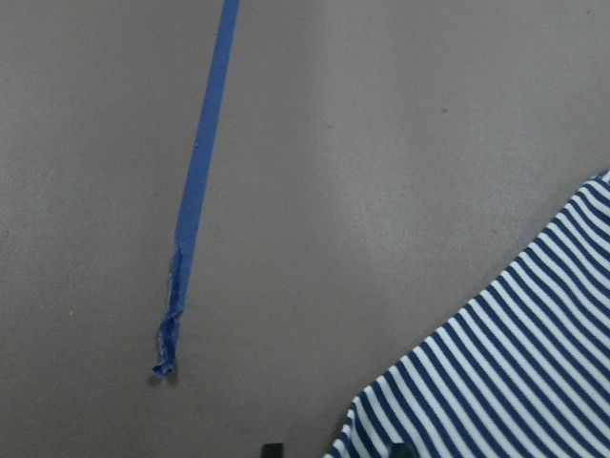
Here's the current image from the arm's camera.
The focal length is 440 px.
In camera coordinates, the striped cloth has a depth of 0.165 metres.
